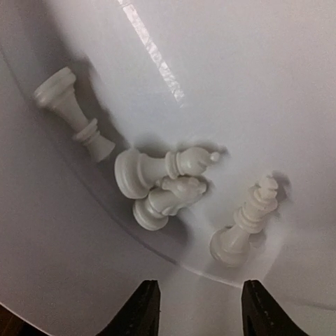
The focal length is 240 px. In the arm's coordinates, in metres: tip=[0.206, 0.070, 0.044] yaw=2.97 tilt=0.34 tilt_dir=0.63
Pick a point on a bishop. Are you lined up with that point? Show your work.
Bishop: pixel (157, 168)
Going straight down, the gripper lands at: (210, 253)
Error right in the picture: about -0.023 m
Error up in the picture: about 0.043 m
Picture right, in the arm's axes = (cos(yaw), sin(yaw)) = (cos(2.97), sin(2.97)) = (-0.985, 0.171)
Picture up, in the arm's axes = (-sin(yaw), cos(yaw)) = (-0.171, -0.985)
Move = error right * picture right + error up * picture up = -0.023 * (-0.985, 0.171) + 0.043 * (-0.171, -0.985) = (0.015, -0.046) m
Target = tip + move = (0.206, 0.070) + (0.015, -0.046) = (0.221, 0.024) m
Length of the move = sqrt(0.015^2 + (-0.046)^2) = 0.048 m
Lined up (within 0.02 m)? 0.048 >= 0.02, so no
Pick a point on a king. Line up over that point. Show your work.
King: pixel (245, 220)
Going straight down, the gripper lands at: (210, 253)
Error right in the picture: about 0.013 m
Error up in the picture: about 0.023 m
Picture right, in the arm's axes = (cos(yaw), sin(yaw)) = (cos(2.97), sin(2.97)) = (-0.985, 0.171)
Picture up, in the arm's axes = (-sin(yaw), cos(yaw)) = (-0.171, -0.985)
Move = error right * picture right + error up * picture up = 0.013 * (-0.985, 0.171) + 0.023 * (-0.171, -0.985) = (-0.017, -0.020) m
Target = tip + move = (0.206, 0.070) + (-0.017, -0.020) = (0.189, 0.050) m
Length of the move = sqrt((-0.017)^2 + (-0.020)^2) = 0.026 m
Lined up before the move (within 0.02 m)? 0.026 >= 0.02, so no
